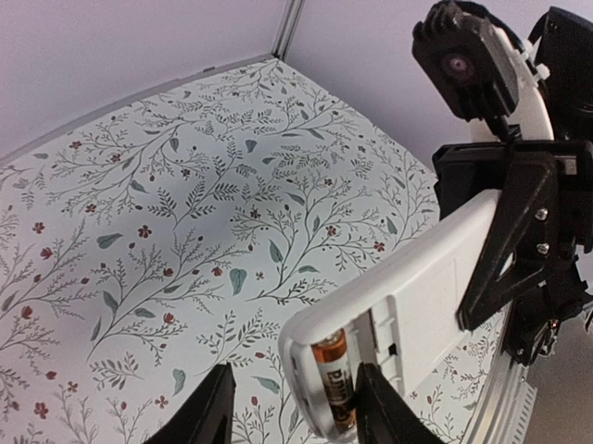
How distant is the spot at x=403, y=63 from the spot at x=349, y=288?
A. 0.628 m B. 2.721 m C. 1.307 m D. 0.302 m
A
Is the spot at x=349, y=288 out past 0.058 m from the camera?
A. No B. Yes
B
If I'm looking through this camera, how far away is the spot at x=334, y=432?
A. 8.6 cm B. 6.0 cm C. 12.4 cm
A
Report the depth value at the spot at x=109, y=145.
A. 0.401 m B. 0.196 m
A
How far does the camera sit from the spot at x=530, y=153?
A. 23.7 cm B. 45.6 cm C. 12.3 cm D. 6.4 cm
C
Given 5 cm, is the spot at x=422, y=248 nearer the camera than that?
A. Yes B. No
B
